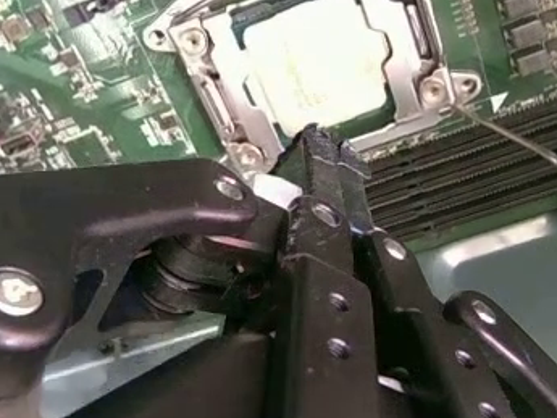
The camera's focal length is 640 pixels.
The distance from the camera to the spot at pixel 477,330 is 0.11m.
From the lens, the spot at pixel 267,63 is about 0.21m away.
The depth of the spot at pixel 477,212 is 0.25m.
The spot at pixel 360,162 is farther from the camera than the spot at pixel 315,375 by 0.09m.
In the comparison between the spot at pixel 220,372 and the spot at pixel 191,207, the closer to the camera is the spot at pixel 220,372.
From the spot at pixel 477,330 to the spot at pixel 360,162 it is 0.06m.
